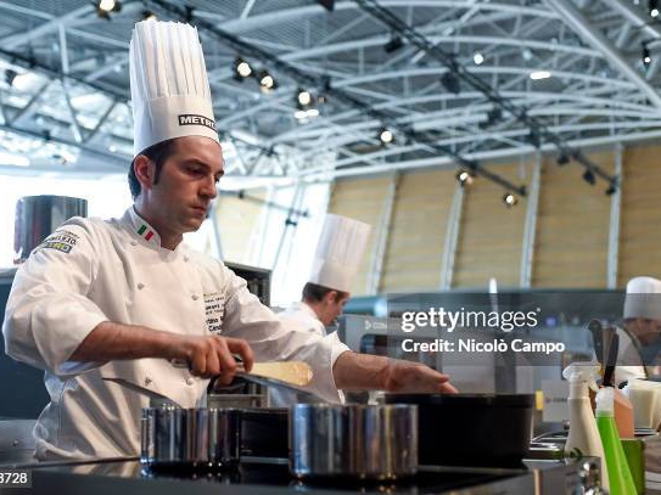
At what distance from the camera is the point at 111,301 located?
205 centimetres

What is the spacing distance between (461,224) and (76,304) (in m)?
15.4

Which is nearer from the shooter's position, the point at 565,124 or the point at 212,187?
the point at 212,187

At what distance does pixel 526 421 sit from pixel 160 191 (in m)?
0.97

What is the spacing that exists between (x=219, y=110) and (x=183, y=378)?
524 inches

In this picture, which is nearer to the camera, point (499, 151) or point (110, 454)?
point (110, 454)

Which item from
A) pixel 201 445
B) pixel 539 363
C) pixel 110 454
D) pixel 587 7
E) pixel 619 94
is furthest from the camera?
pixel 619 94

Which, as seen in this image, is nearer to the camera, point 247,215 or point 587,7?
point 587,7

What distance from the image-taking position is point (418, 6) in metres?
11.8

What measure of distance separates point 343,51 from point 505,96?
233cm

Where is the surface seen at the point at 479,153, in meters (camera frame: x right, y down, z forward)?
(2.50, -1.58, 16.75)

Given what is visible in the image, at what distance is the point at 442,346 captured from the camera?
379 centimetres

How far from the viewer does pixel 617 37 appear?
11.6 m

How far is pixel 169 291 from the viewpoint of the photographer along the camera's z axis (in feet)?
7.13

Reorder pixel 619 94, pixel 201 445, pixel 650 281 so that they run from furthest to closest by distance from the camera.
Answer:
pixel 619 94, pixel 650 281, pixel 201 445

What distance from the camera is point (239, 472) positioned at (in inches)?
56.9

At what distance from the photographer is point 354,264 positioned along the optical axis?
5216mm

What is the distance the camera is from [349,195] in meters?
18.0

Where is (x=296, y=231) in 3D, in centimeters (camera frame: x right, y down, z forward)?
(-61, -28, 1776)

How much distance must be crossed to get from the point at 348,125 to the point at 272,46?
3.82m

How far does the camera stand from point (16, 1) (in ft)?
35.9

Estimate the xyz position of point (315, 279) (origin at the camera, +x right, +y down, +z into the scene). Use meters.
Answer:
(-0.07, 0.16, 4.88)

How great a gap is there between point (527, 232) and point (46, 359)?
595 inches
